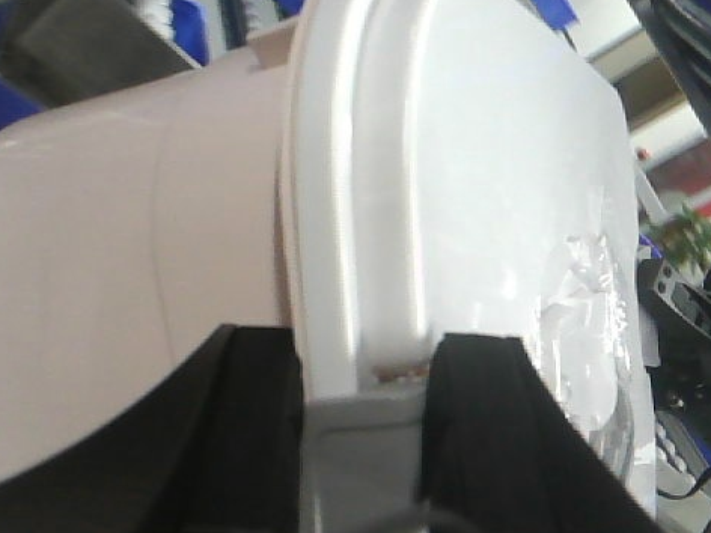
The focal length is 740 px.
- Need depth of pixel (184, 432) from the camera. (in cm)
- Its depth is about 7.8 centimetres.
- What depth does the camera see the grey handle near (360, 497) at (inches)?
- Around 4.4 inches.
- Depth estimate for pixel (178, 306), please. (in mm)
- It's roughly 135 millimetres from the lens.
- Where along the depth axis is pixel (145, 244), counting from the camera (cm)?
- Looks like 13.9 centimetres.
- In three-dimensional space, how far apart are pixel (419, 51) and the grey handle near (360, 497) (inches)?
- It comes to 2.8 inches.
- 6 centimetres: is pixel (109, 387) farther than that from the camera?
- yes
